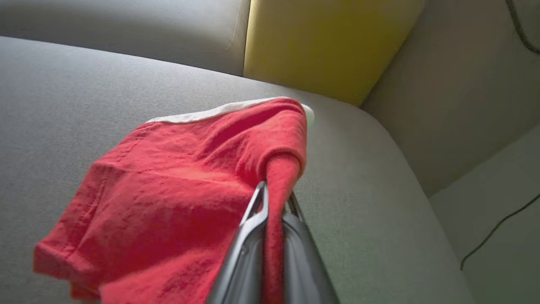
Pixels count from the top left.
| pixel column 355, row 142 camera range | 350 mm |
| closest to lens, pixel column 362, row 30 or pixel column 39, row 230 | pixel column 39, row 230 |
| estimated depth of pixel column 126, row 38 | 451 mm |
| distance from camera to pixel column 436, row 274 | 225 mm |
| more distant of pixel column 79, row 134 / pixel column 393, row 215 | pixel column 393, row 215 |
